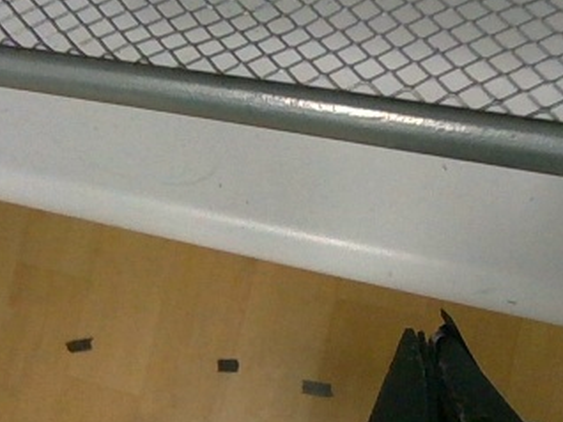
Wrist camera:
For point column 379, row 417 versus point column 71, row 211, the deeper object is point column 71, row 211.
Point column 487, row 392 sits 3 inches from the camera.
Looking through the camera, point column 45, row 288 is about 41 inches away.
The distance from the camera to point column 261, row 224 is 8 inches.
